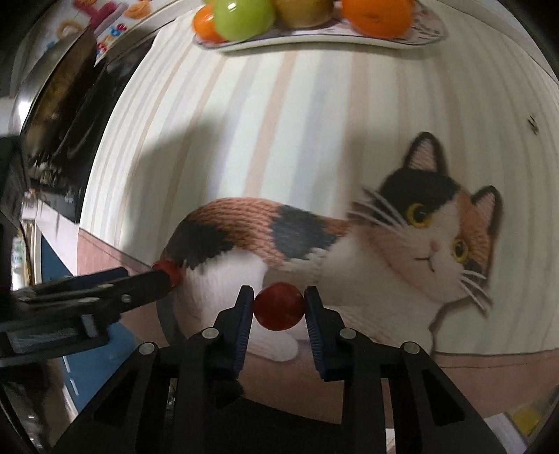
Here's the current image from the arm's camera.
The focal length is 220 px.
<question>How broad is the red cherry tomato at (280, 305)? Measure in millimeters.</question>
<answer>27 millimeters.</answer>
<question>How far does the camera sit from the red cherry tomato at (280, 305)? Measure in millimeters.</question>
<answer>104 millimeters.</answer>
